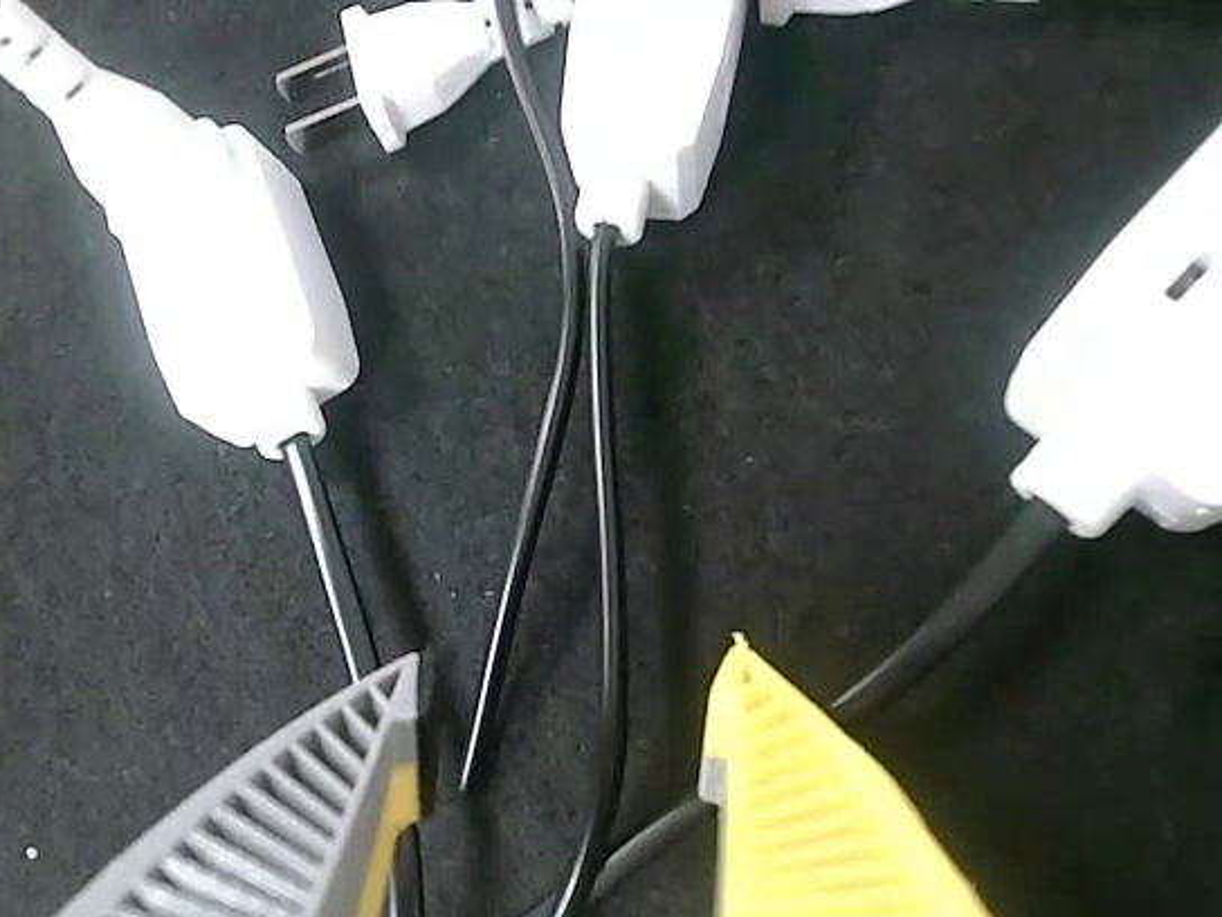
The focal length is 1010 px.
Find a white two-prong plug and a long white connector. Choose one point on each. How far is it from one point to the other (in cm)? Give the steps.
White two-prong plug: pixel (416, 55), depth: about 17.0 cm
Long white connector: pixel (236, 286), depth: about 16.7 cm
Offset across the image: about 4.9 cm
Depth offset = 17.0 - 16.7 = 0.3 cm
Distance = sqrt(offset across the image^2 + depth offset^2) = sqrt(4.9^2 + 0.3^2) = 4.9 cm
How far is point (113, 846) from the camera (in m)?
0.184
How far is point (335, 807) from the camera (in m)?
0.100
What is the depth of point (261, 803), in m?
0.100
